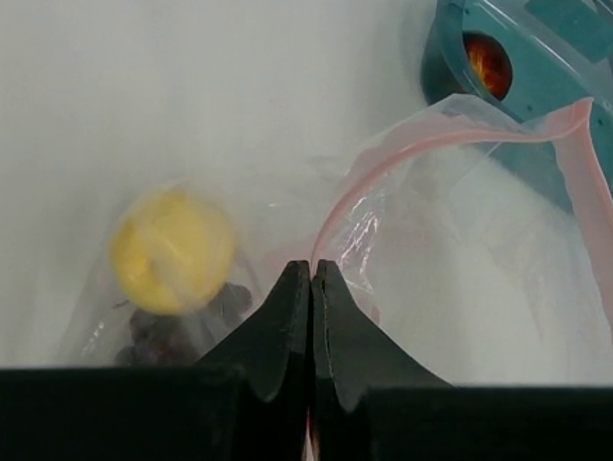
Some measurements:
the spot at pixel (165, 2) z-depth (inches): 18
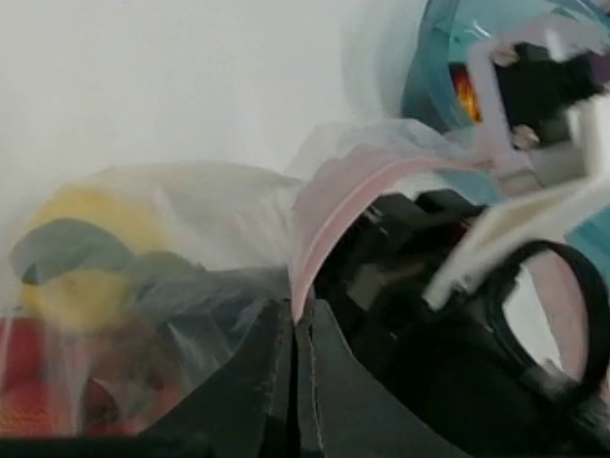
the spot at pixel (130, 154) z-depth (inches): 19
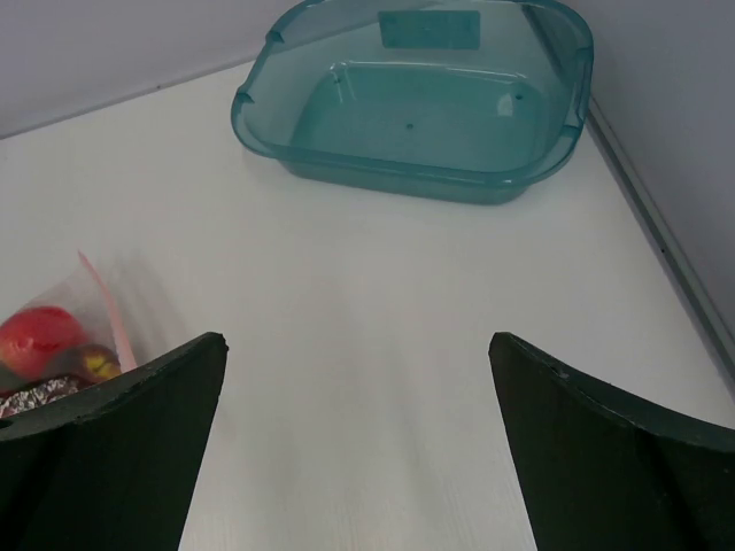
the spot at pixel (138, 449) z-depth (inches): 4
